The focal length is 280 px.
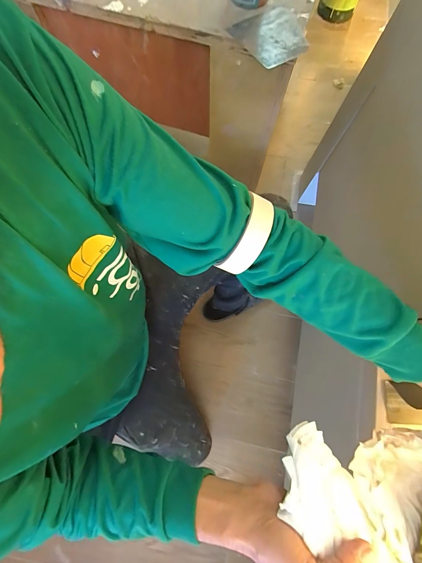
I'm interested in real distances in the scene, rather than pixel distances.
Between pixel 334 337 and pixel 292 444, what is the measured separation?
11.9 cm

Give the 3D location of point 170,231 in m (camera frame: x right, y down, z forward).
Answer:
(-0.039, -0.048, 0.260)

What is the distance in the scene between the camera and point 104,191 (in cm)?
21.7

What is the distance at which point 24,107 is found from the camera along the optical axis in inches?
6.29

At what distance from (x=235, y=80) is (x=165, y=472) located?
1.915ft

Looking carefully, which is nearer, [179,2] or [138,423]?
[179,2]

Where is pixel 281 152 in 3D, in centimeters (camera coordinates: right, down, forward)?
(27.0, -50.3, 106.7)

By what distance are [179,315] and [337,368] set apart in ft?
1.024

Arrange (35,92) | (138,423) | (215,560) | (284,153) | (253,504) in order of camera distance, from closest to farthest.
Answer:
(35,92) < (253,504) < (138,423) < (215,560) < (284,153)

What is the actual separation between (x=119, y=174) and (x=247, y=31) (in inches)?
15.23

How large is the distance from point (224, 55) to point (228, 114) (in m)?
0.101

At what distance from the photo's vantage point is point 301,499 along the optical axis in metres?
0.260

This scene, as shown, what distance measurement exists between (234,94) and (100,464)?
0.601 metres

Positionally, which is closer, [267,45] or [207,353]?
[267,45]

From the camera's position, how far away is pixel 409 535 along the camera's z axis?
10.82 inches

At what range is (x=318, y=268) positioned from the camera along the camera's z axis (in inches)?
10.71

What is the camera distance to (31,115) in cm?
16.3

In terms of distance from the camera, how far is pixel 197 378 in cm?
89.2

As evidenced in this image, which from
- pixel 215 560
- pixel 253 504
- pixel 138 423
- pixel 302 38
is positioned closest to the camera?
pixel 253 504

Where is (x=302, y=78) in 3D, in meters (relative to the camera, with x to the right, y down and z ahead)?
(0.376, -0.842, 1.128)

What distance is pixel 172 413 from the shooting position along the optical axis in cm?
65.0

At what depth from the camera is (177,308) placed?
1.939 feet

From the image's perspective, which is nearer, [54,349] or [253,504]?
[54,349]
